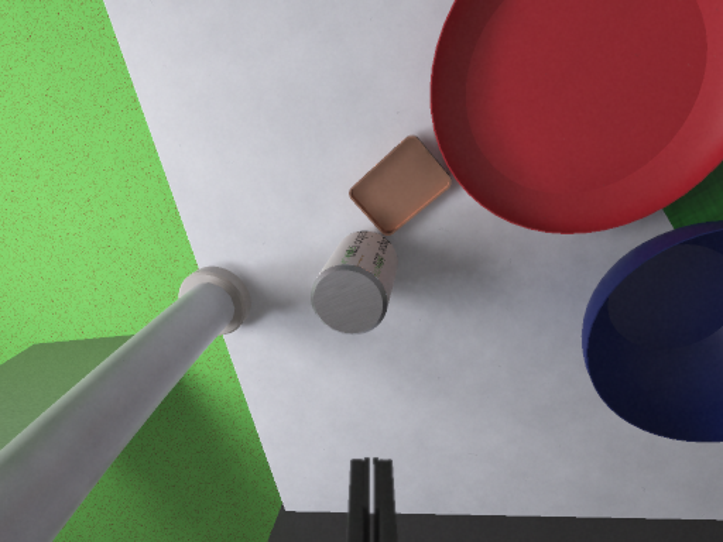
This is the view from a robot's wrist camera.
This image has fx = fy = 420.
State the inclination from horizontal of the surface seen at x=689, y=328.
0 deg
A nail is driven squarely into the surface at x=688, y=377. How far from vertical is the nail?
52 deg
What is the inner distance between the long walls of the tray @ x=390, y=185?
6.3 centimeters
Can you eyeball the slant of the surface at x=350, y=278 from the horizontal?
1 deg
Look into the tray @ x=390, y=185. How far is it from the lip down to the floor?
1.0 centimeters
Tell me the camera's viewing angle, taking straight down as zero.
25 deg
